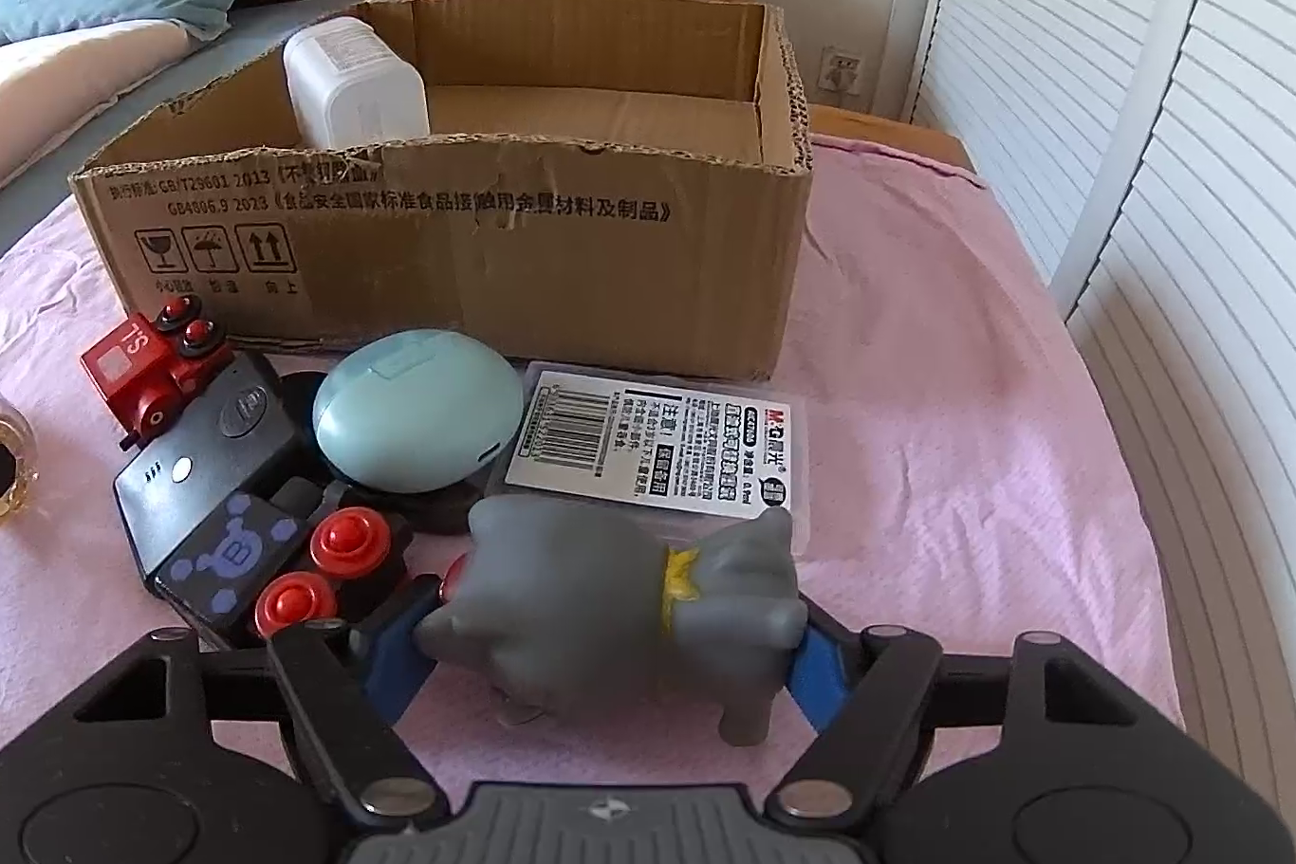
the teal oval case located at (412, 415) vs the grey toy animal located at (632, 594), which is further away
teal oval case
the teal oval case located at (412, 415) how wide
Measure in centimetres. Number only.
5.7
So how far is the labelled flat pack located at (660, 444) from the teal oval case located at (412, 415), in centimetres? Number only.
6.9
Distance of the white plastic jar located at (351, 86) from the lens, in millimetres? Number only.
220
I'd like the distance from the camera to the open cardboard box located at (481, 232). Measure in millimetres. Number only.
189
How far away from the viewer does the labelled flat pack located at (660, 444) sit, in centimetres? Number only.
19.7
